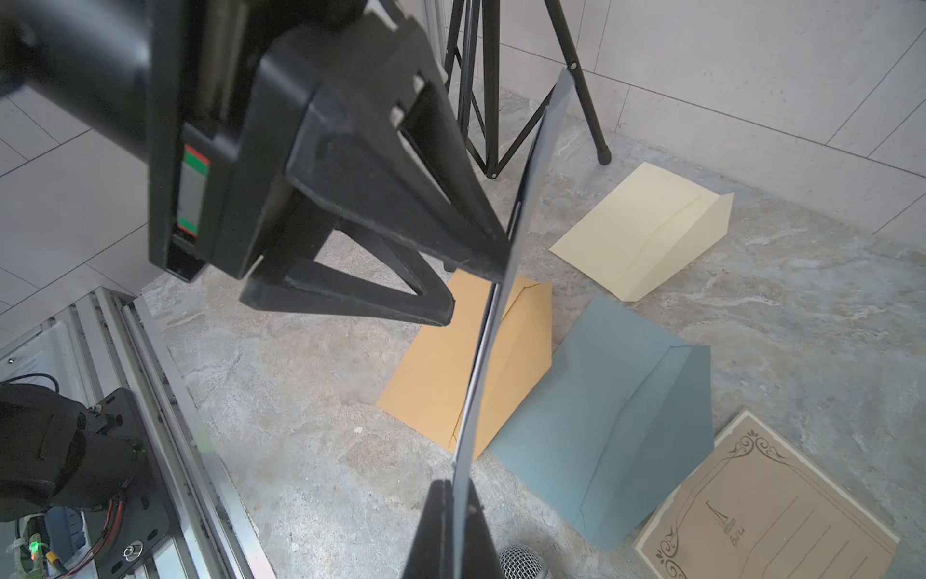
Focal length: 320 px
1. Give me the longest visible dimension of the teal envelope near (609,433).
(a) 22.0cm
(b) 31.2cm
(a) 22.0cm
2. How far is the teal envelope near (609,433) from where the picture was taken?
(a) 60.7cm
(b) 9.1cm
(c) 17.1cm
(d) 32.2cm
(d) 32.2cm
